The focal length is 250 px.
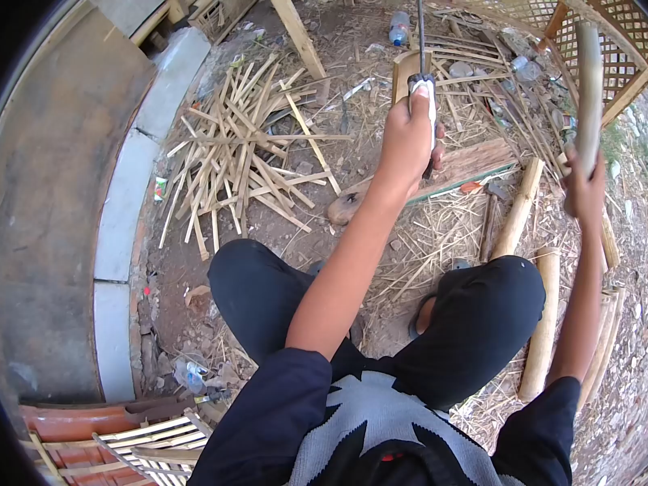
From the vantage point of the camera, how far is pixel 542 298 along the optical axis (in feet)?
0.714

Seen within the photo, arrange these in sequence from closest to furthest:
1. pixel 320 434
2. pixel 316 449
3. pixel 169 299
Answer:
pixel 316 449
pixel 320 434
pixel 169 299

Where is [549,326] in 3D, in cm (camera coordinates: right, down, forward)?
(70.8, 26.3, 51.1)

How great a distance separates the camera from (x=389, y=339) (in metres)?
0.716

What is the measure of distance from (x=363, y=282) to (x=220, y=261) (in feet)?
0.683

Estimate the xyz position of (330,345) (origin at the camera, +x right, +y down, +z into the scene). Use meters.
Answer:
(0.006, 0.132, 0.302)

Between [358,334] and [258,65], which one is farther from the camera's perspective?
[258,65]

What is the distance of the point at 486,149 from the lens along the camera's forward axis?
0.687m

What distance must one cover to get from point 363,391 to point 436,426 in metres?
0.136

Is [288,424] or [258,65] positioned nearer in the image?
[288,424]

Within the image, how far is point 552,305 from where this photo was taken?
52.0 centimetres

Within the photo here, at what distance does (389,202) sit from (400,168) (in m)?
0.035

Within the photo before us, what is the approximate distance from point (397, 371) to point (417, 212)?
503 millimetres

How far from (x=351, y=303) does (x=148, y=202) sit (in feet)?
3.517

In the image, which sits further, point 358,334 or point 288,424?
point 358,334

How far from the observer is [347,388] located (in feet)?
1.148

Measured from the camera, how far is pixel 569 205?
246 mm

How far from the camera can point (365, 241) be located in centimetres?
25.0

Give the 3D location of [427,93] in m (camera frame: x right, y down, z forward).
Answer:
(0.110, -0.168, 0.223)

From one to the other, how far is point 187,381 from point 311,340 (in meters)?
0.856

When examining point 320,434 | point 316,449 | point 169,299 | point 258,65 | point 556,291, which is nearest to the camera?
point 316,449

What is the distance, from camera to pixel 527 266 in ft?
0.762

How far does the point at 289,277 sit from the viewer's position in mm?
378
